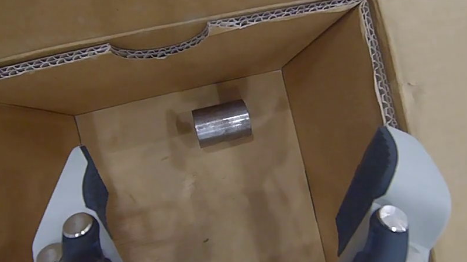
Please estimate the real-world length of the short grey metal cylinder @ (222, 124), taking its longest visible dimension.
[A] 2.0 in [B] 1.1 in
[A]
